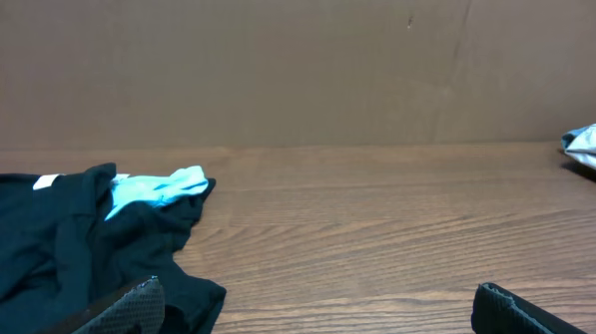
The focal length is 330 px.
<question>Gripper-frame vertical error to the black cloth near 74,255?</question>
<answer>Down: 11.0 cm</answer>
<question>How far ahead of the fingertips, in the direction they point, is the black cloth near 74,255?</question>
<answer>15.1 cm</answer>
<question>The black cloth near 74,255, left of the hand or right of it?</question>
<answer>Left</answer>
